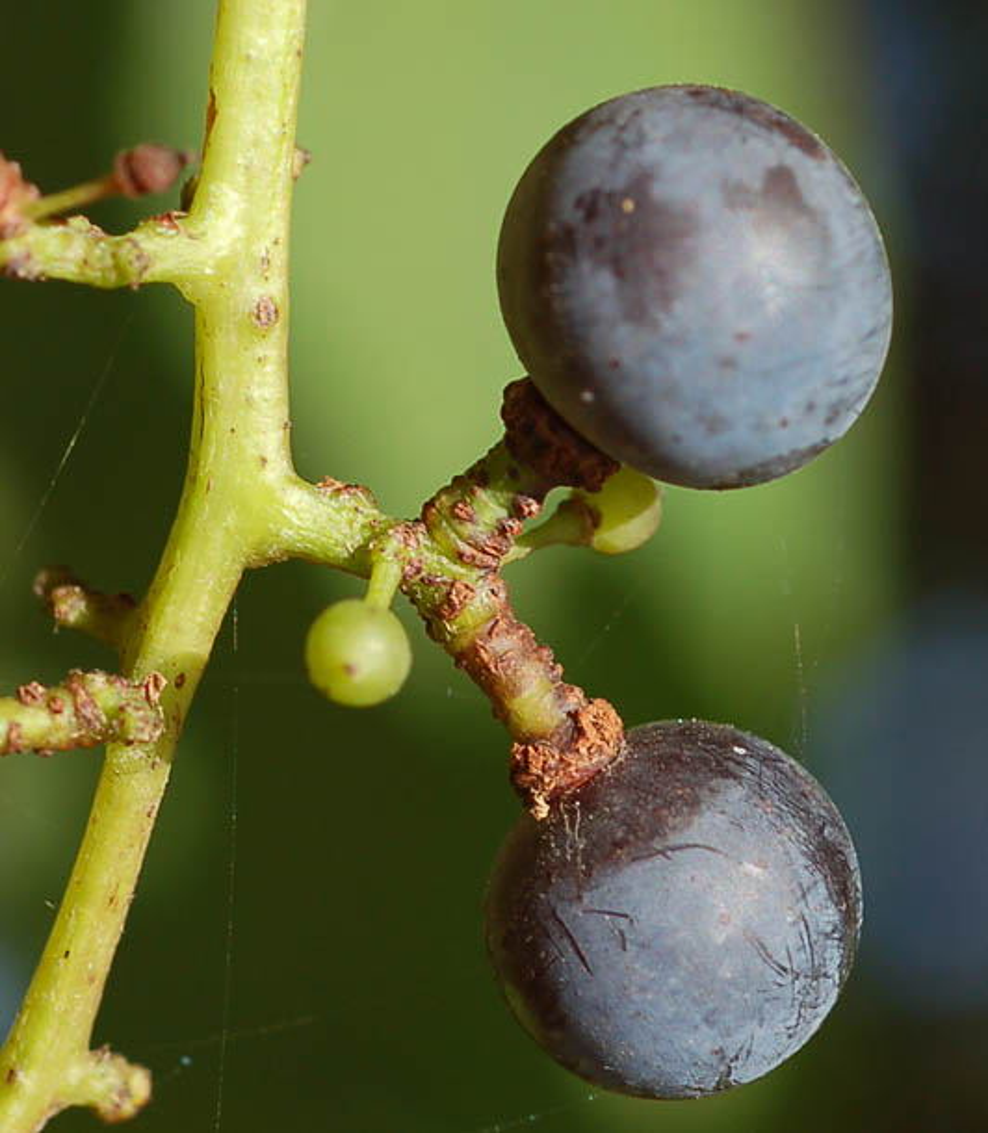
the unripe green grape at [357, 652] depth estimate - 6 cm
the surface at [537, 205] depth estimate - 7 cm
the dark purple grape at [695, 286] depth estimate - 7 cm
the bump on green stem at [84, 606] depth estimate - 8 cm
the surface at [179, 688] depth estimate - 7 cm
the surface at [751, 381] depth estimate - 7 cm
